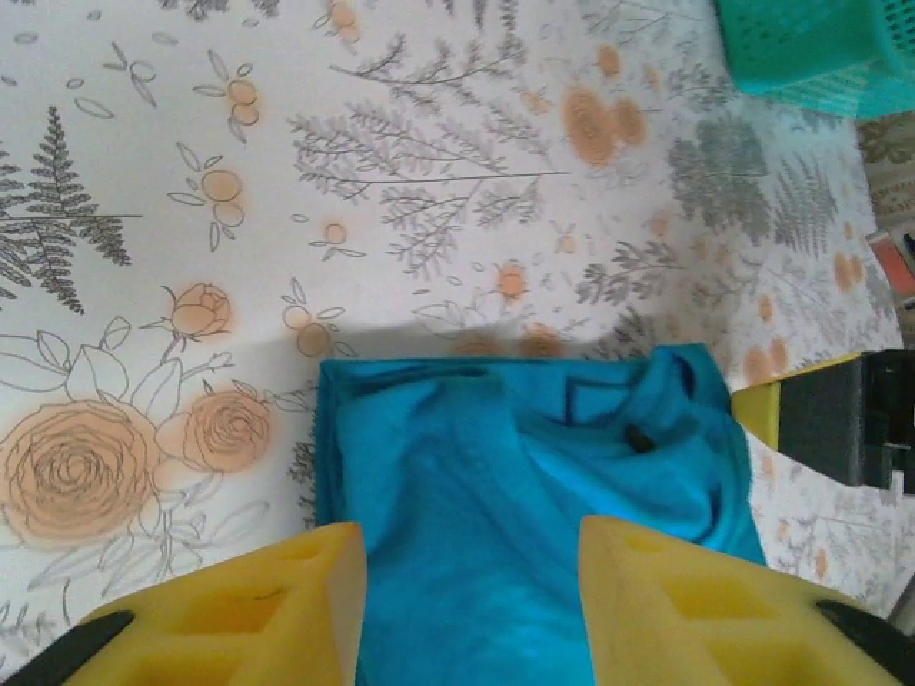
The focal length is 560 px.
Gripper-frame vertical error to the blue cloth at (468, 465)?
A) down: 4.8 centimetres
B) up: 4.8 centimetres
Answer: A
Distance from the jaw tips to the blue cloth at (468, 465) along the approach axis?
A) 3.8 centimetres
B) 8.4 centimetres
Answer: B
